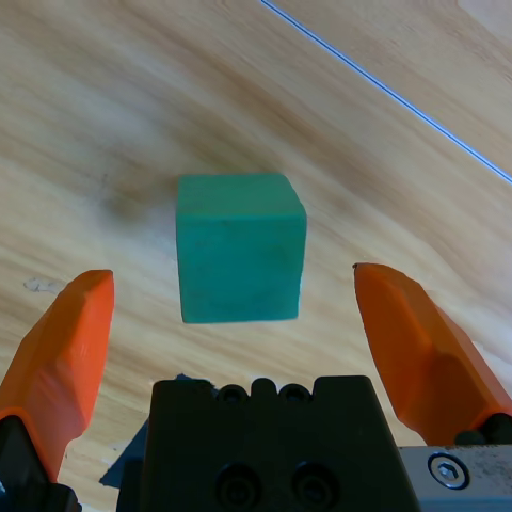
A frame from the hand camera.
Edge to edge, how wide is the green block? Answer in a sentence.
A grasp on the green block requires a jaw opening of about 3.9 centimetres.
Estimate the distance between the camera and the green block. Answer in a sentence.
Measured from the camera, the green block is 12.7 centimetres away.
